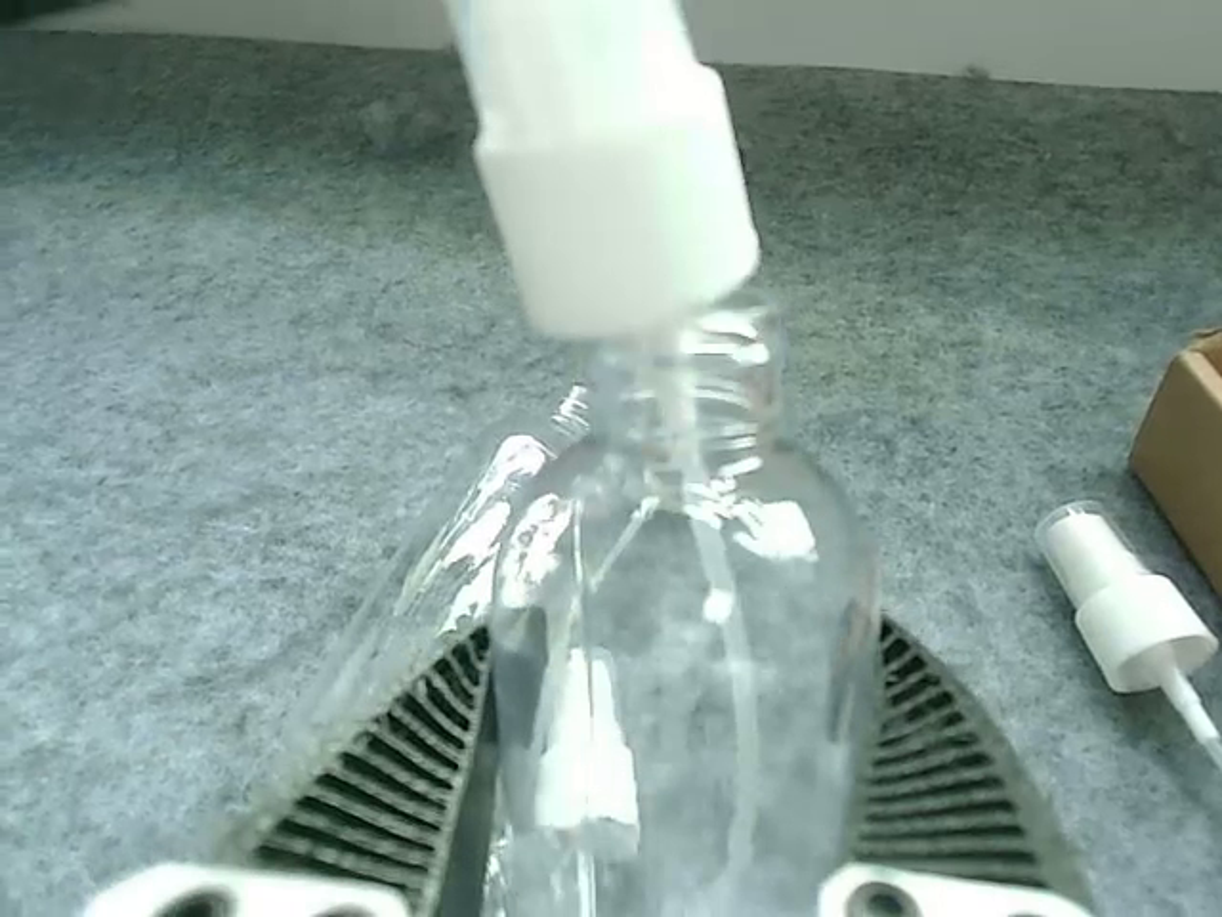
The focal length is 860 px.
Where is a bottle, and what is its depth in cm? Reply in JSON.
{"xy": [684, 625], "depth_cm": 9.1}
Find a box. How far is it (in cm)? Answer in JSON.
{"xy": [1177, 449], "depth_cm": 21.0}
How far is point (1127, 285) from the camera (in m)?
0.28
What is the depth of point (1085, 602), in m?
0.20
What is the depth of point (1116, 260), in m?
0.29
